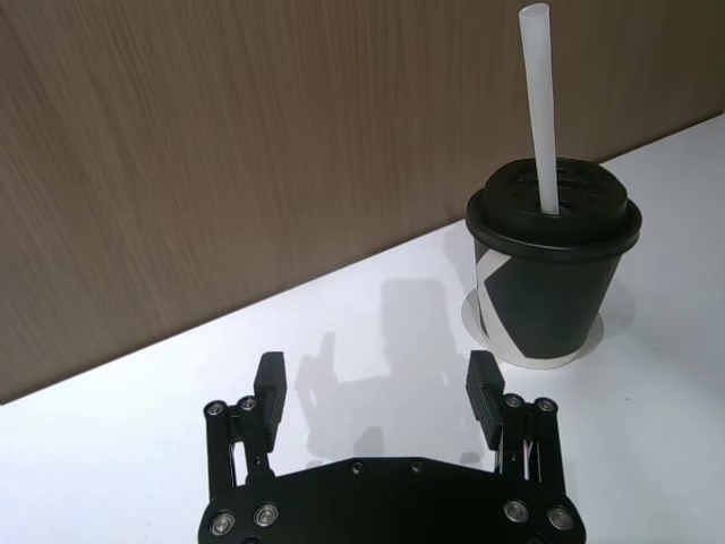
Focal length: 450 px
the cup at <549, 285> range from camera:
0.23 m
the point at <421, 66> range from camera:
0.35 m
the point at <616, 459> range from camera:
0.22 m
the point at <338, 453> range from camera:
0.24 m
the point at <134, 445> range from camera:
0.26 m
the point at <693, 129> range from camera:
0.62 m
